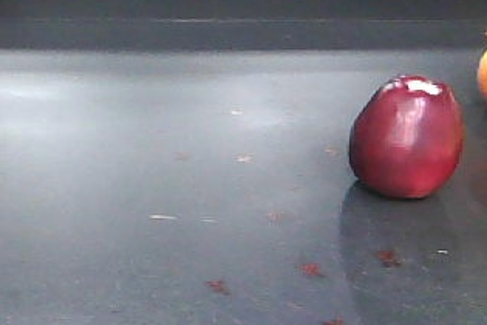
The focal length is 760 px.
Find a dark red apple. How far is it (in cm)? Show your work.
Pixel: (408, 133)
Edges: (388, 195), (427, 79)
Size in pixels = sqrt((427 - 388)**2 + (195 - 79)**2) = 122 px
Physical size ~ 8.5 cm
Distance = focal length * physical size / size in pixels = 760 * 8.5 / 122 = 53.0 cm
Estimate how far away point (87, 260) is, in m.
0.501
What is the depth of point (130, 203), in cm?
55.7
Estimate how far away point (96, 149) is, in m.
0.619
